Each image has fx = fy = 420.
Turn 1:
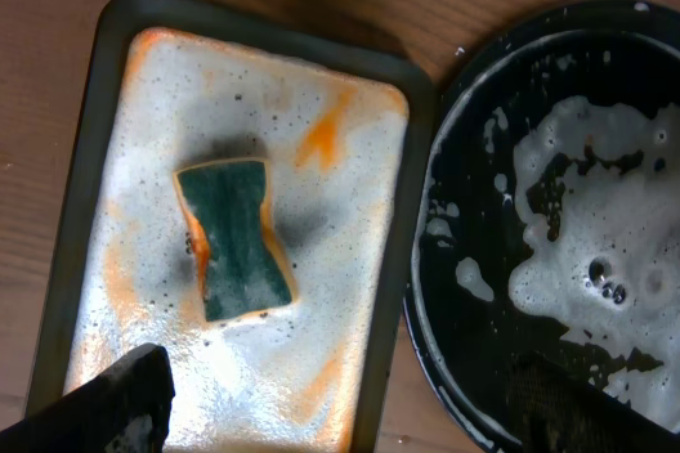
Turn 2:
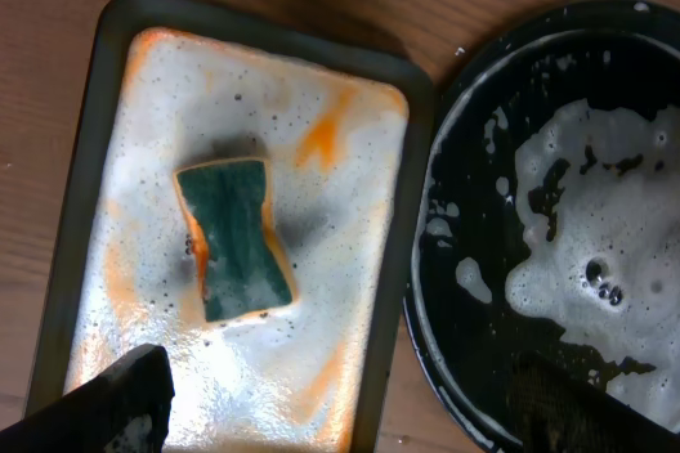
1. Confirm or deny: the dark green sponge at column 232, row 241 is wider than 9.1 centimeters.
no
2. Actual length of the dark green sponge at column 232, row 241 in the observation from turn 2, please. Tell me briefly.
Approximately 8.7 centimeters.
